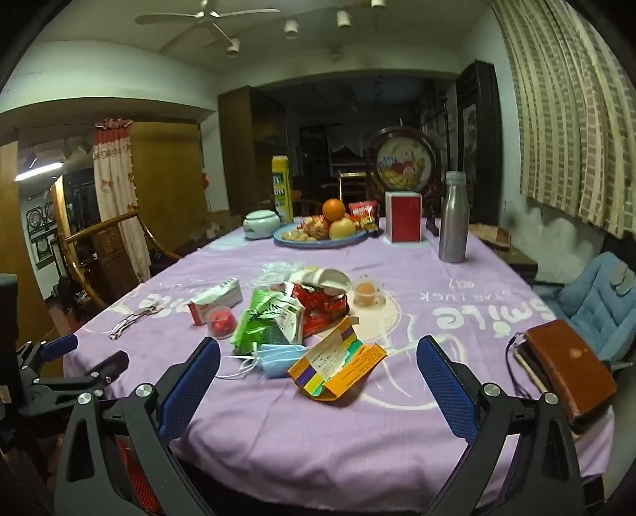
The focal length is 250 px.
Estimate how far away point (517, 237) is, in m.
1.22
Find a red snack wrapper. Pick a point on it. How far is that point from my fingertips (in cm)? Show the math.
Where the fingertips would meet: at (322, 338), depth ≈ 12.9 cm
Red snack wrapper: at (365, 210), depth ≈ 75.0 cm
Forward = object depth - fingertip depth = 75.0 - 12.9 = 62.1 cm
Right of the fingertips ≈ 14.3 cm
Down from the fingertips ≈ -22.7 cm
Straight-line distance = sqrt(forward^2 + right^2 + down^2) = sqrt(62.1^2 + 14.3^2 + (-22.7)^2) = 67.6 cm
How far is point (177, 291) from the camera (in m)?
0.53
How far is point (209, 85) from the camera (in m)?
1.95
